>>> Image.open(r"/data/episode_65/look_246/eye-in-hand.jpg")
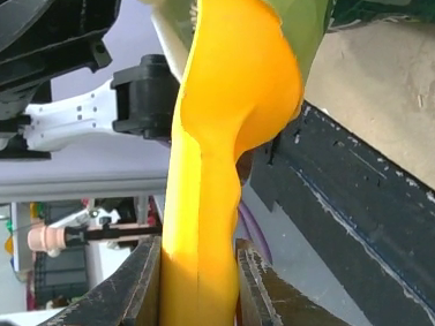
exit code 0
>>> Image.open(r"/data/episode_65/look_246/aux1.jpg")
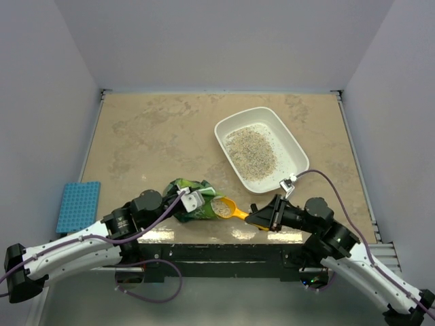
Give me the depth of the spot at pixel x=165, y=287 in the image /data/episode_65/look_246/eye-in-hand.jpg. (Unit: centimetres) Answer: The camera is 11.8 centimeters from the spot at pixel x=165, y=287 in the image /data/episode_65/look_246/eye-in-hand.jpg.
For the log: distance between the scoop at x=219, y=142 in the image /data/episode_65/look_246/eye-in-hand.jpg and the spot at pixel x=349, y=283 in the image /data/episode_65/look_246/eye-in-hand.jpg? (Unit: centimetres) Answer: Roughly 24.9 centimeters in a straight line.
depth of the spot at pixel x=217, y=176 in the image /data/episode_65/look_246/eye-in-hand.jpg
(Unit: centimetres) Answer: It's roughly 14.0 centimeters from the lens.
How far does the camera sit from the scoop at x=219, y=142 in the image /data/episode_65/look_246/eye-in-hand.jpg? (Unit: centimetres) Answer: It's roughly 14.7 centimeters from the lens.
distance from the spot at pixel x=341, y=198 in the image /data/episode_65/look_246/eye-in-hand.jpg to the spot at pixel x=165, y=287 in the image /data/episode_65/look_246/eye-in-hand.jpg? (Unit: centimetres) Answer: Somewhere around 27.1 centimeters.
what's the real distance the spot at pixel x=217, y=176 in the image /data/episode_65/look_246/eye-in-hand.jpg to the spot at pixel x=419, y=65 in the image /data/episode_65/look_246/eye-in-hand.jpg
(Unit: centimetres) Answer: Roughly 20.5 centimeters.
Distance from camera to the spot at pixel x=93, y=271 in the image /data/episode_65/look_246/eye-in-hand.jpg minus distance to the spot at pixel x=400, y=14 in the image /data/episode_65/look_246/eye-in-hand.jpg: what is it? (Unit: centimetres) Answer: The spot at pixel x=93, y=271 in the image /data/episode_65/look_246/eye-in-hand.jpg sits 271.2 centimeters further back.
